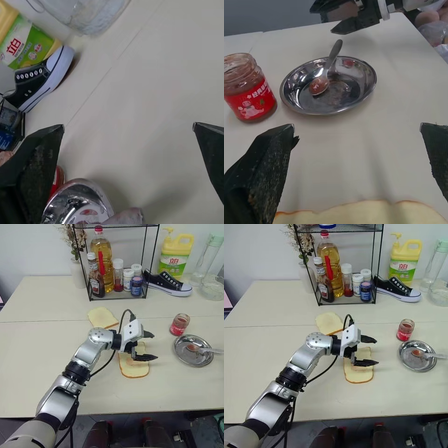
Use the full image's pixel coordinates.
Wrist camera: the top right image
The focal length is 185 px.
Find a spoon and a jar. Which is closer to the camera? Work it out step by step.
Spoon: at (328, 67), depth ≈ 31.3 cm
Jar: at (241, 86), depth ≈ 22.0 cm
Comparison: 22.0 < 31.3
Closer: jar
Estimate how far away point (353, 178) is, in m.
0.187
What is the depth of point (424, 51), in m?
0.340
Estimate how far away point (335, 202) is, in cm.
17.0
